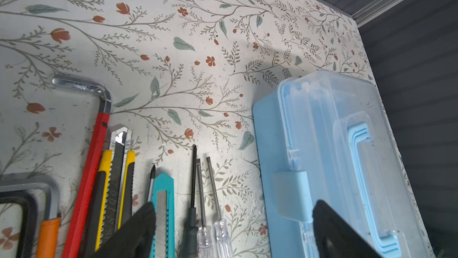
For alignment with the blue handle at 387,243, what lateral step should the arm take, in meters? It's 0.155 meters right.
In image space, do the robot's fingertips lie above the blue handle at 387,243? Yes.
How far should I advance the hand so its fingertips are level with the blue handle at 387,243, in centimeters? 4.5 centimeters from the fingertips.
